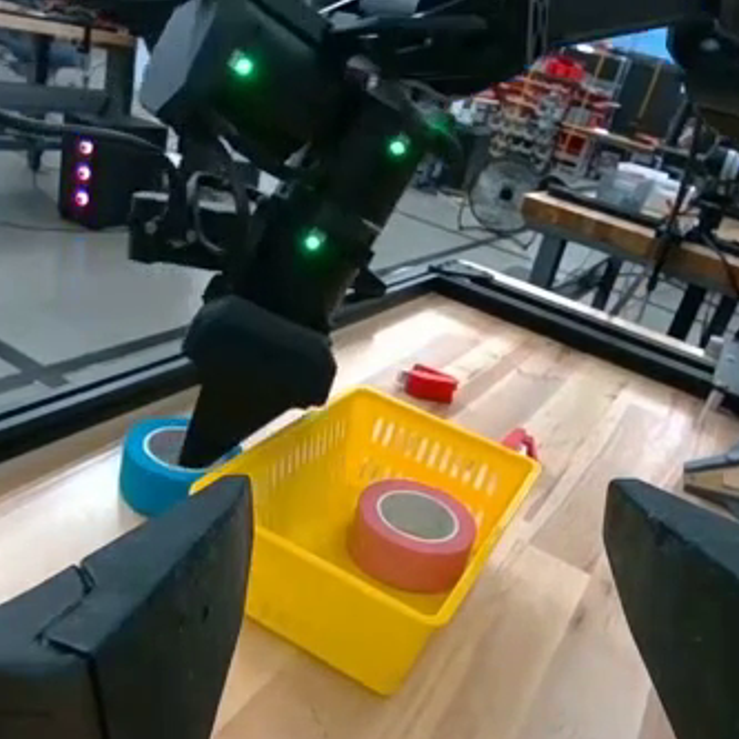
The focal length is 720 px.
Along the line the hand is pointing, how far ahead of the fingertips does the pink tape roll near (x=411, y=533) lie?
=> I'd say 21.8cm.
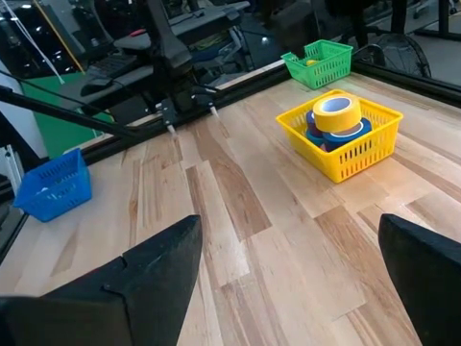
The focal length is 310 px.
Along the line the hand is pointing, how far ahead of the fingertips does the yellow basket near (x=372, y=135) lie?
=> I'd say 26.1cm.
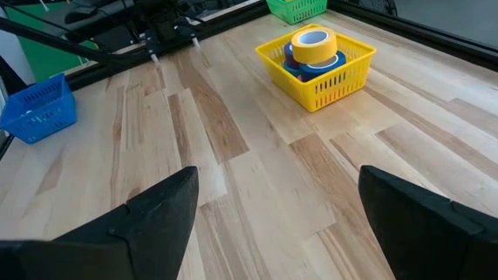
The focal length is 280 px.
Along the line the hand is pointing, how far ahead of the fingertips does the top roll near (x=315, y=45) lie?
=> I'd say 27.9cm.
